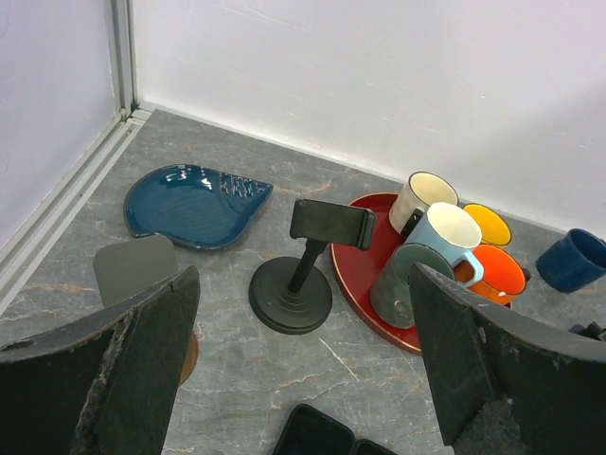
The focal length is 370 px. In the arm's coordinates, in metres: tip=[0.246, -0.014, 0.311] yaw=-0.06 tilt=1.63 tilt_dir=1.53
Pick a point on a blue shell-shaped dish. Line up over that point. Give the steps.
Blue shell-shaped dish: pixel (203, 208)
Going straight down, the gripper lands at: (218, 451)
Error right in the picture ≈ -0.074 m
Error up in the picture ≈ 0.303 m
Picture right, in the arm's axes = (cos(yaw), sin(yaw)) = (cos(-0.06), sin(-0.06)) = (0.998, -0.060)
Picture up, in the arm's axes = (-sin(yaw), cos(yaw)) = (0.060, 0.998)
Move = error right × picture right + error up × picture up = -0.074 × (0.998, -0.060) + 0.303 × (0.060, 0.998) = (-0.056, 0.307) m
Target = tip + move = (0.246, -0.014) + (-0.056, 0.307) = (0.190, 0.293) m
Distance to move = √((-0.056)² + 0.307²) = 0.312 m
Lined up to begin with (within 0.02 m)? 0.312 ≥ 0.02, so no
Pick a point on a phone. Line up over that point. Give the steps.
Phone: pixel (310, 433)
Going straight down, the gripper lands at: (218, 451)
Error right in the picture ≈ 0.090 m
Error up in the picture ≈ 0.020 m
Picture right, in the arm's axes = (cos(yaw), sin(yaw)) = (cos(-0.06), sin(-0.06)) = (0.998, -0.060)
Picture up, in the arm's axes = (-sin(yaw), cos(yaw)) = (0.060, 0.998)
Move = error right × picture right + error up × picture up = 0.090 × (0.998, -0.060) + 0.020 × (0.060, 0.998) = (0.091, 0.015) m
Target = tip + move = (0.246, -0.014) + (0.091, 0.015) = (0.337, 0.001) m
Distance to move = √(0.091² + 0.015²) = 0.092 m
Lined up to begin with (within 0.02 m)? 0.092 ≥ 0.02, so no
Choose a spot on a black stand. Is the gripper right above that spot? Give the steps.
Black stand: pixel (289, 291)
Going straight down, the gripper lands at: (218, 451)
Error right in the picture ≈ 0.058 m
Error up in the picture ≈ 0.183 m
Picture right, in the arm's axes = (cos(yaw), sin(yaw)) = (cos(-0.06), sin(-0.06)) = (0.998, -0.060)
Picture up, in the arm's axes = (-sin(yaw), cos(yaw)) = (0.060, 0.998)
Move = error right × picture right + error up × picture up = 0.058 × (0.998, -0.060) + 0.183 × (0.060, 0.998) = (0.069, 0.179) m
Target = tip + move = (0.246, -0.014) + (0.069, 0.179) = (0.315, 0.165) m
Distance to move = √(0.069² + 0.179²) = 0.192 m
Lined up (within 0.02 m)? 0.192 ≥ 0.02, so no
